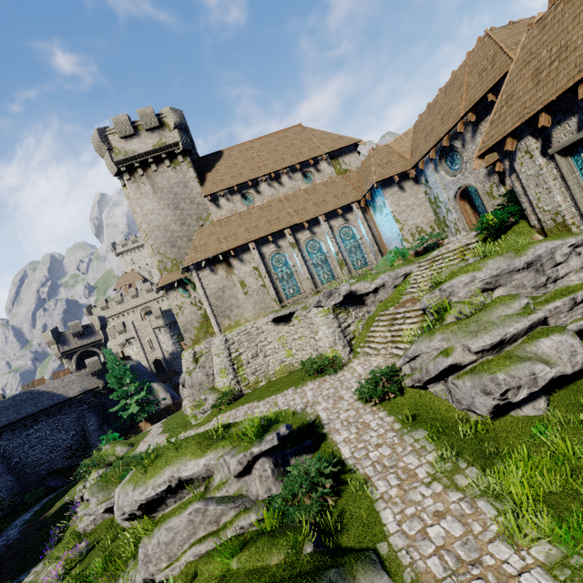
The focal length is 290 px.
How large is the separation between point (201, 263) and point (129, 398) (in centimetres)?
2296

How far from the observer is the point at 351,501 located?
6.94 meters

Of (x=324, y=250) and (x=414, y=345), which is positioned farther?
(x=324, y=250)

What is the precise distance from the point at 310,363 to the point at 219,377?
7.66m

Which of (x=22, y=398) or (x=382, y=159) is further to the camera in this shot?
(x=22, y=398)

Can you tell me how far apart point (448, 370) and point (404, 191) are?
53.4 feet

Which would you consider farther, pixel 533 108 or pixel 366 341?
pixel 366 341

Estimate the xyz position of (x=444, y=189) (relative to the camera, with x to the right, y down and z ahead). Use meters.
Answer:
(10.20, -6.81, 19.38)

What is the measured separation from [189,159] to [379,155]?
53.7 ft

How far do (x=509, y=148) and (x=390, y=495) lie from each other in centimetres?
1247

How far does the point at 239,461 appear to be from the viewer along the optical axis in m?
8.16

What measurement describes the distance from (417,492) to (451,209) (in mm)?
18081

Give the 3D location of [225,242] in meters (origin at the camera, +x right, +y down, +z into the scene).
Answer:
(-5.12, -3.77, 22.58)

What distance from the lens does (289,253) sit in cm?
2306

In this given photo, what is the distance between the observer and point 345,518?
653 centimetres

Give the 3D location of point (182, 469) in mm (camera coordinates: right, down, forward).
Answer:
(-3737, 6114, 10008)

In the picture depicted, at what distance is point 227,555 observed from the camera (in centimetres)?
590

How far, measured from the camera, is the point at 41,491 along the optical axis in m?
29.4

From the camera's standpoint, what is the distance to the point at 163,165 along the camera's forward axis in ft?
84.4

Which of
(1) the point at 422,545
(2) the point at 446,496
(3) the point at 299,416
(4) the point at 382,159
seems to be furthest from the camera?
(4) the point at 382,159

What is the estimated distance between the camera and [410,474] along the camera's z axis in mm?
7027

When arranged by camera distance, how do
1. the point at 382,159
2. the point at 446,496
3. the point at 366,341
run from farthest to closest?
1. the point at 382,159
2. the point at 366,341
3. the point at 446,496

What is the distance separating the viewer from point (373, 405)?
35.3 ft
